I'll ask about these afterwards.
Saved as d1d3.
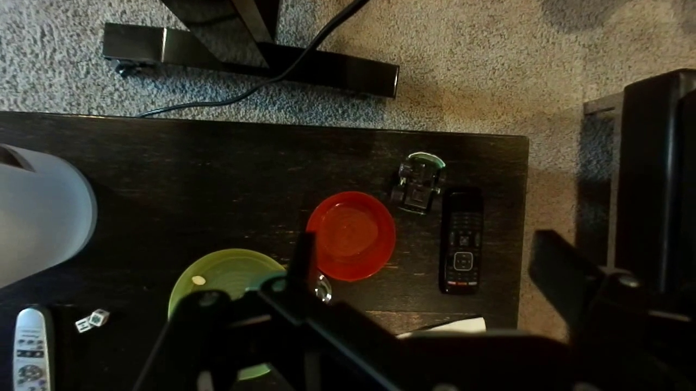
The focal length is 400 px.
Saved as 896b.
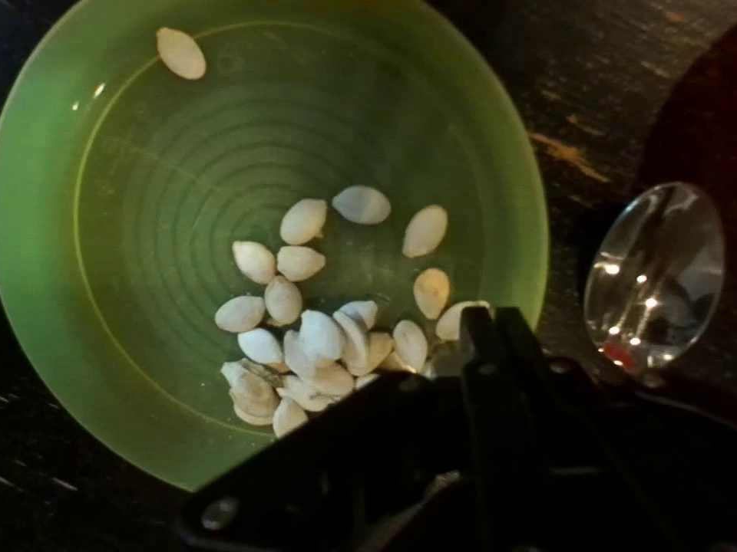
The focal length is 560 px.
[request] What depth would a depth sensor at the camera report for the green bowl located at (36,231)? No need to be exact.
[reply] approximately 201 millimeters
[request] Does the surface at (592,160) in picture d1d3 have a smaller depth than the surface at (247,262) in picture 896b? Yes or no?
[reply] no
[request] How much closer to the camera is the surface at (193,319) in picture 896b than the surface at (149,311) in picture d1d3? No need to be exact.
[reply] 358 millimeters
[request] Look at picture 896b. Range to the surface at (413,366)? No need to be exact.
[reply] approximately 202 millimeters
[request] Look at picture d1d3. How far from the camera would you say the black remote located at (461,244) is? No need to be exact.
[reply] approximately 563 millimeters
